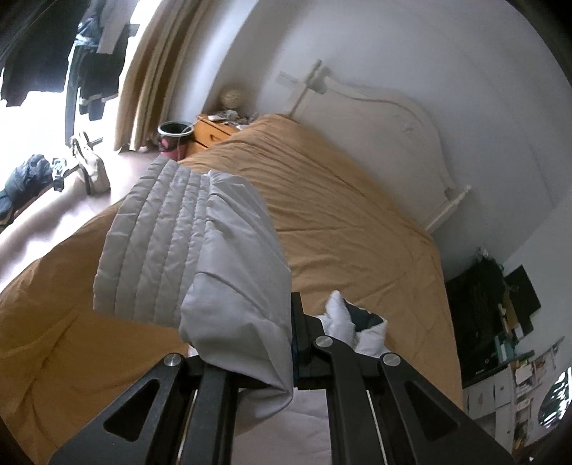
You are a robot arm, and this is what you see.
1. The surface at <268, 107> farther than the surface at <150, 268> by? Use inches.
Roughly 51.0 inches
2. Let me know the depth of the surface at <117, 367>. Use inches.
Roughly 9.5 inches
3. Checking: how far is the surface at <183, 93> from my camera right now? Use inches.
Roughly 47.7 inches
